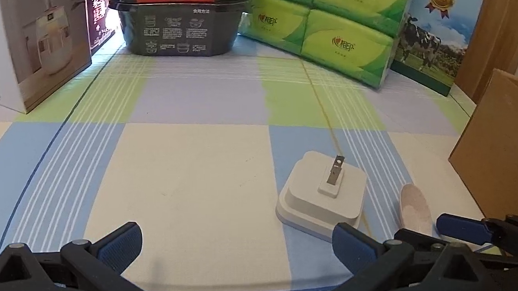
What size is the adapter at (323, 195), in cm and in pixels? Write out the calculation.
Actual span ≈ 6.1 cm
Edge pixels: (309, 233), (340, 155)
Apparent span = sqrt((340 - 309)^2 + (233 - 155)^2) = 84 px
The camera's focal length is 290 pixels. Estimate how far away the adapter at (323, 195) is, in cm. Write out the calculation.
Depth = focal length * actual span / apparent span = 290 * 6.1 / 84 = 21.1 cm
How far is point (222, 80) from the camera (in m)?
0.36
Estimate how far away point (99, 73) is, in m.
0.36
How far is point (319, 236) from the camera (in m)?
0.20
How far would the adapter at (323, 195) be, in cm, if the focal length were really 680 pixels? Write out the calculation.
Depth = focal length * actual span / apparent span = 680 * 6.1 / 84 = 49.4 cm
